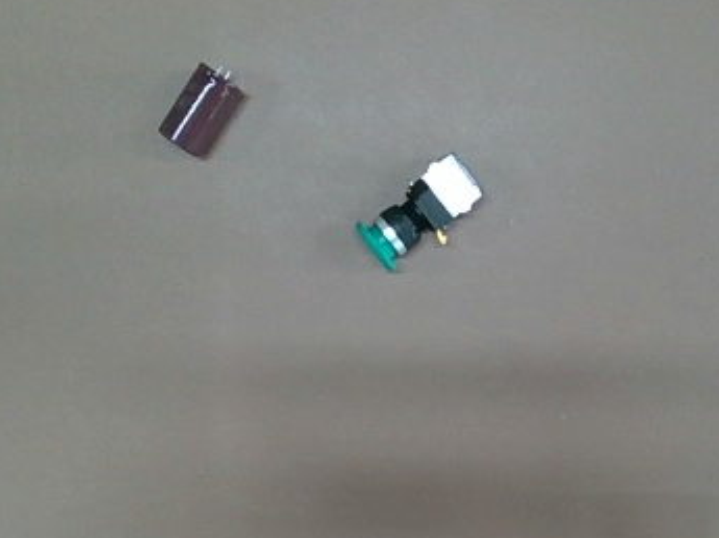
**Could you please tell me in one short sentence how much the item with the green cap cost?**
I can't tell its price from the photo.

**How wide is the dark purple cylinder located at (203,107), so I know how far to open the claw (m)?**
0.032

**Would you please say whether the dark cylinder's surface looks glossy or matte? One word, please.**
Glossy

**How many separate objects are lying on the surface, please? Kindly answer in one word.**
Two

